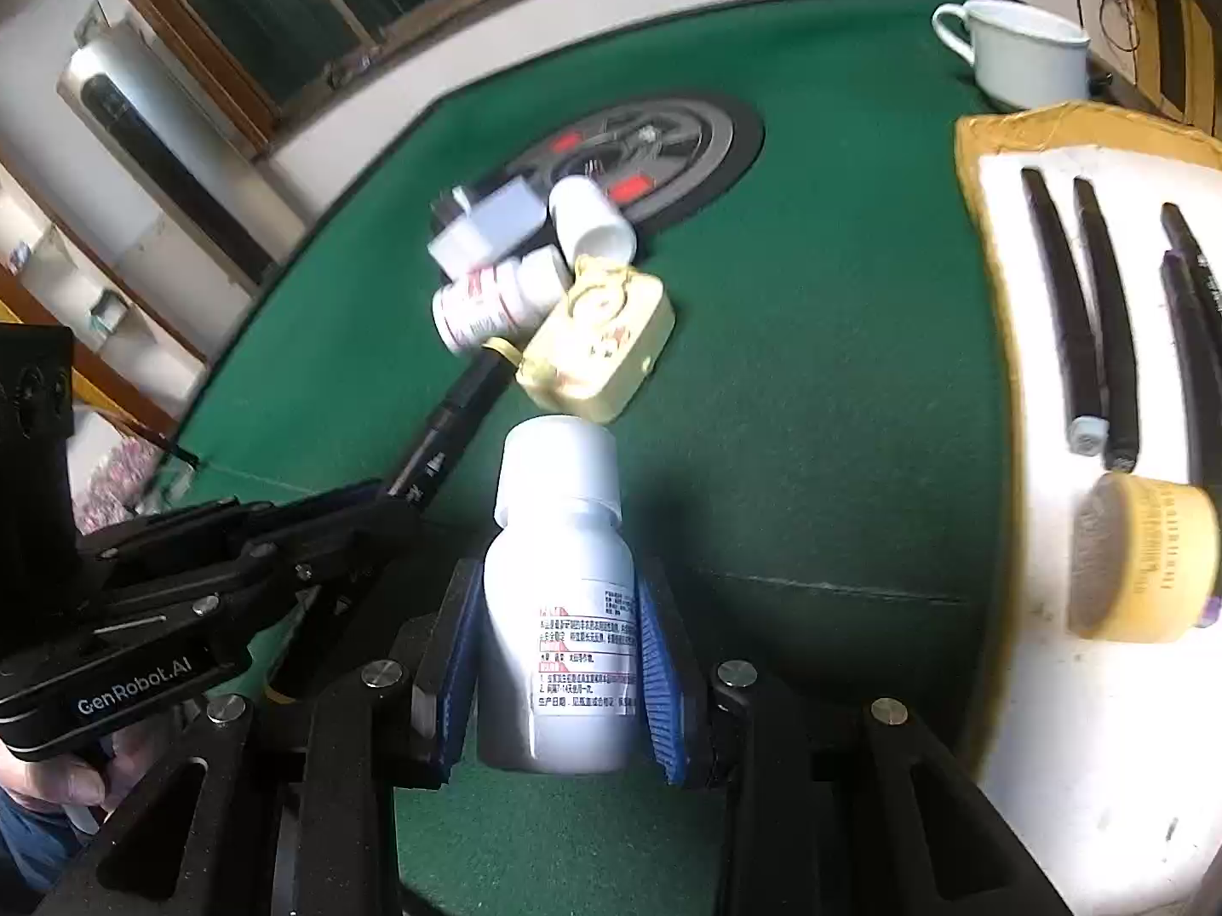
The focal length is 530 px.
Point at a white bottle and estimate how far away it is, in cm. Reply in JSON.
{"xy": [561, 598], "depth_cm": 9.4}
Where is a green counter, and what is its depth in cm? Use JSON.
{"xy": [803, 396], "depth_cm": 15.5}
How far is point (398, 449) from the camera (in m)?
0.235
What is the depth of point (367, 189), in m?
0.546
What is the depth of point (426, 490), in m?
0.155
